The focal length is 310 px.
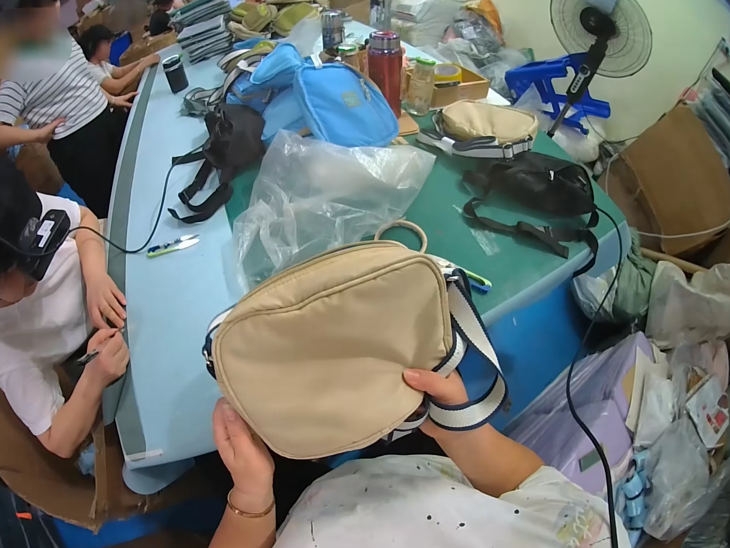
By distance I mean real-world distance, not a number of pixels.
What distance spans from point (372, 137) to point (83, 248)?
673 mm

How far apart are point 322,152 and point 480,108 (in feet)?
1.438

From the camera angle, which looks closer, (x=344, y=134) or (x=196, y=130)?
(x=344, y=134)

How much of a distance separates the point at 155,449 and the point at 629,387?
119.9cm

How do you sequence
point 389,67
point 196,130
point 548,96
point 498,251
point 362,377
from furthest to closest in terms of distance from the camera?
point 548,96, point 196,130, point 389,67, point 498,251, point 362,377

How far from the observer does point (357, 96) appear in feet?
1.811

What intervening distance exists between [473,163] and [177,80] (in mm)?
1108

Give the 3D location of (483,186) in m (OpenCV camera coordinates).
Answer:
(0.239, -0.178, 0.574)

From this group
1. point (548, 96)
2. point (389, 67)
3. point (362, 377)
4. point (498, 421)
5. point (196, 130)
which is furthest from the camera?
point (548, 96)

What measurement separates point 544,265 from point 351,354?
44.1 cm

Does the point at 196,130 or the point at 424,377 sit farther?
the point at 196,130

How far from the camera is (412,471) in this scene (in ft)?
1.328

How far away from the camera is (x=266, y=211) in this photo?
0.515m

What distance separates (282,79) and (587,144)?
153.5 cm

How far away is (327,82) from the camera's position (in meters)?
0.530

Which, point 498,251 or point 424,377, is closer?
point 424,377

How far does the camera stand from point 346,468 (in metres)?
0.432

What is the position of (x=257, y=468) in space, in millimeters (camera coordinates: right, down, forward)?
(-107, 193, 249)

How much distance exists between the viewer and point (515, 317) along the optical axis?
4.034ft

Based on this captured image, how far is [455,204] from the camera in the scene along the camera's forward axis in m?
0.575

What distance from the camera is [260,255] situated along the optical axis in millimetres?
511

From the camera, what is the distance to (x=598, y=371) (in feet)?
2.638

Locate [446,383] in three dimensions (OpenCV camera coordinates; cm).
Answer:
(8.8, 11.6, 30.6)
